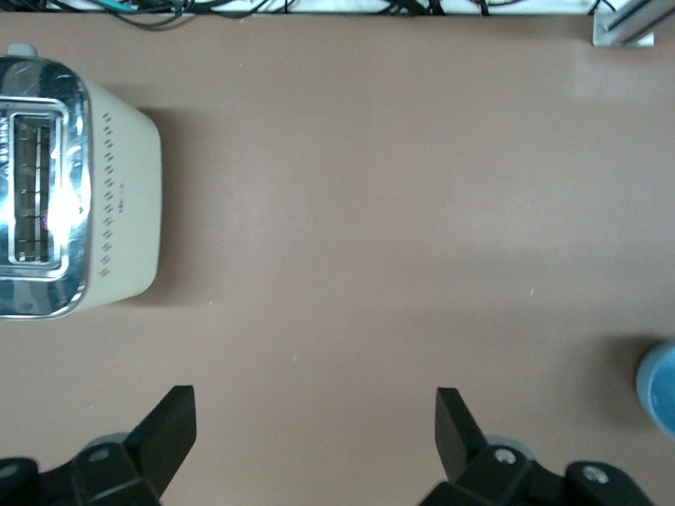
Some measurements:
[INFO] pixel (583, 270) z-depth (cm): 56.2
[INFO] closer one (pixel (591, 158), pixel (36, 200)): pixel (36, 200)
[INFO] range to pixel (328, 390) (cm): 57.1
[INFO] pixel (2, 288) z-depth (cm): 39.1
[INFO] lens-to-pixel (439, 265) distance (cm): 56.2
[INFO] pixel (548, 481) z-depth (cm): 10.2
